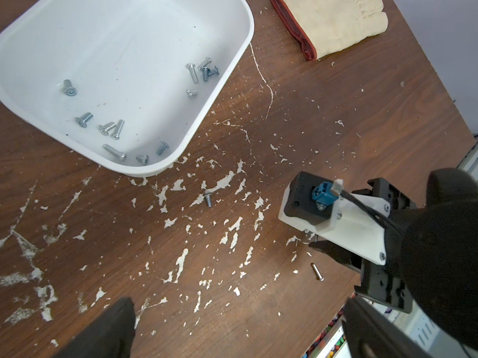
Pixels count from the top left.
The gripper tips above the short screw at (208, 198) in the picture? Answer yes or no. No.
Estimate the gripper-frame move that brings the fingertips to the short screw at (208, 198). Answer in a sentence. The fingertips will meet the short screw at (208, 198) after a gripper-frame move of 33 millimeters left, 45 millimeters down and 164 millimeters forward.
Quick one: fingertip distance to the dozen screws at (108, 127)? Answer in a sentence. The fingertips are 230 millimeters from the dozen screws at (108, 127).
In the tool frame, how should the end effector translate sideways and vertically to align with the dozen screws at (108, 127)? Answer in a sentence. To line the gripper up with the dozen screws at (108, 127) in its own frame, it should move 140 millimeters left and 31 millimeters up.
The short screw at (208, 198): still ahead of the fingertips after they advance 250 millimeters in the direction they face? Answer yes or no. No.
